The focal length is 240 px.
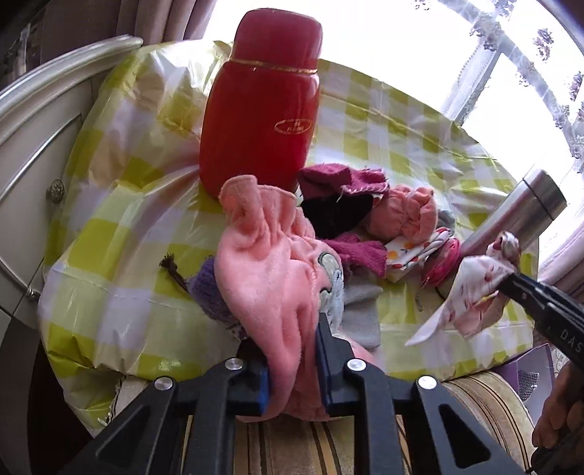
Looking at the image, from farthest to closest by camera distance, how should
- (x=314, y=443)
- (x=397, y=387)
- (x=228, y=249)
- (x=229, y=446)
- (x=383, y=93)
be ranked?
1. (x=383, y=93)
2. (x=314, y=443)
3. (x=228, y=249)
4. (x=397, y=387)
5. (x=229, y=446)

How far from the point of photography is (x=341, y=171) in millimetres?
248

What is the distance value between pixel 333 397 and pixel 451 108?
818mm

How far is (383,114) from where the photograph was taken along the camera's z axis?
1.625 ft

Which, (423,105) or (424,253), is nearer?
(424,253)

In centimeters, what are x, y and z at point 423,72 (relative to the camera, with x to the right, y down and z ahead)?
(38.3, -49.5, 48.5)

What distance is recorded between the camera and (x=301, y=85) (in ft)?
0.655

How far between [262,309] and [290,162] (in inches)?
8.08

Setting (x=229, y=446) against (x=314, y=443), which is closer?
(x=229, y=446)

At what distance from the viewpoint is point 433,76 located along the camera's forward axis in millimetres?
481

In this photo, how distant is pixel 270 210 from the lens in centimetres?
10.9

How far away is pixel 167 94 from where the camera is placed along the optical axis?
247 mm

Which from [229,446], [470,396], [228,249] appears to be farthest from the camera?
[470,396]

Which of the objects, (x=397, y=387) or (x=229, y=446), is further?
(x=397, y=387)

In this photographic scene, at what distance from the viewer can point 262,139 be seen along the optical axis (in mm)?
223

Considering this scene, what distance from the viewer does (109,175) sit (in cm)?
21.4

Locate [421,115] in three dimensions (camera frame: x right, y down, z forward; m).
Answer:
(0.356, -0.344, 0.516)

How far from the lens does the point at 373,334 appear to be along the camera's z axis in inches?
8.59

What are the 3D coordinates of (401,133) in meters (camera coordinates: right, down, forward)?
(0.273, -0.265, 0.506)

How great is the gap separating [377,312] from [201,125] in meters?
0.345

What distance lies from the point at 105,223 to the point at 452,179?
710 millimetres

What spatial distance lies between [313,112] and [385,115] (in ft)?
1.231

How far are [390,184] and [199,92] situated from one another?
0.390 meters
